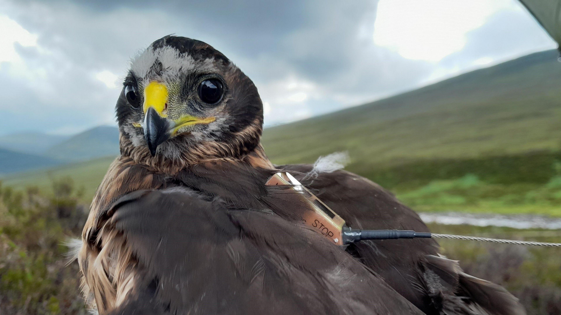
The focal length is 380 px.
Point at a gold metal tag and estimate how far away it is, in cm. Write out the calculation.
Pixel: (313, 208)
Endpoints: (276, 173), (342, 238)
Size in the image = sqrt((342 - 276)**2 + (238 - 173)**2) = 93 px
Actual size ~ 3.8 cm
Distance = focal length * actual size / size in the image = 380 * 3.8 / 93 = 15.5 cm
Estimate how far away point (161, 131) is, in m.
0.180
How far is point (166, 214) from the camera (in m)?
0.139
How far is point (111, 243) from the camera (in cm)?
15.0
